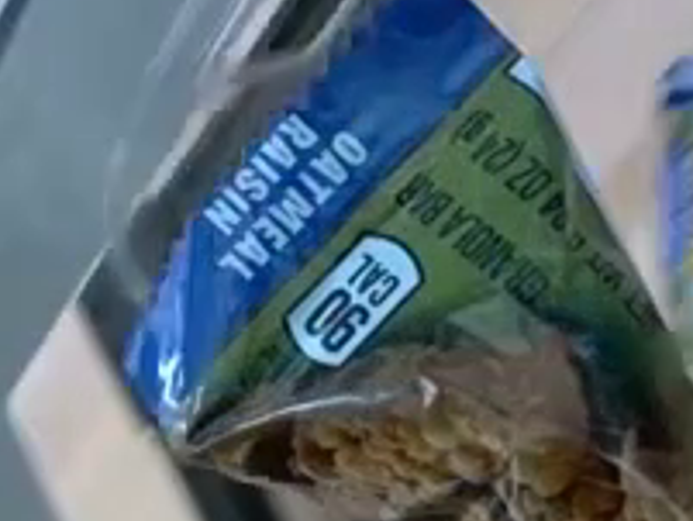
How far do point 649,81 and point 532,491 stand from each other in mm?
228

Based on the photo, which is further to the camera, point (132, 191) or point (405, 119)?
point (132, 191)

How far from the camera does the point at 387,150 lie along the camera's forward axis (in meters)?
0.098

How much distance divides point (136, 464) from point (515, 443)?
385mm

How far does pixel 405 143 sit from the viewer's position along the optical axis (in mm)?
97

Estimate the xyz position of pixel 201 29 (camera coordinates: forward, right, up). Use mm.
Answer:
(394, -45, 74)

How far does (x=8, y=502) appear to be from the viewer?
7.144ft

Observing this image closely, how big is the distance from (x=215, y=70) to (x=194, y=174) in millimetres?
37

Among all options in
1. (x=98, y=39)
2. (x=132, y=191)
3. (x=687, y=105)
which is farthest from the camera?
(x=98, y=39)

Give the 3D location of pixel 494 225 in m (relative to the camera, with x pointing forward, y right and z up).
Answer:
(0.095, 0.013, 0.003)

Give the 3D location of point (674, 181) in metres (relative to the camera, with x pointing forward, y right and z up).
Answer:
(0.273, 0.081, 0.020)

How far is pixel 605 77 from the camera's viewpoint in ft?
1.001

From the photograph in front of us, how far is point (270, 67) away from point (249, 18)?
0.051ft

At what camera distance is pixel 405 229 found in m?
0.096

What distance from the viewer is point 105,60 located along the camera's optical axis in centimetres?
193.6

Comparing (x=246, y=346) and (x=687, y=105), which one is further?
(x=687, y=105)

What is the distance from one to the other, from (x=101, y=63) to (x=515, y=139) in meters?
1.913

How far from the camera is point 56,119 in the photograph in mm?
2040

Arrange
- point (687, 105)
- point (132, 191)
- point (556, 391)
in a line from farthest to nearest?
1. point (132, 191)
2. point (687, 105)
3. point (556, 391)

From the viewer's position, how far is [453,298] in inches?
3.73

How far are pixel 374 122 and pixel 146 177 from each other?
32.7cm

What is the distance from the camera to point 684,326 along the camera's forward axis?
0.268 metres

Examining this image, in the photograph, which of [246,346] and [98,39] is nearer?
[246,346]
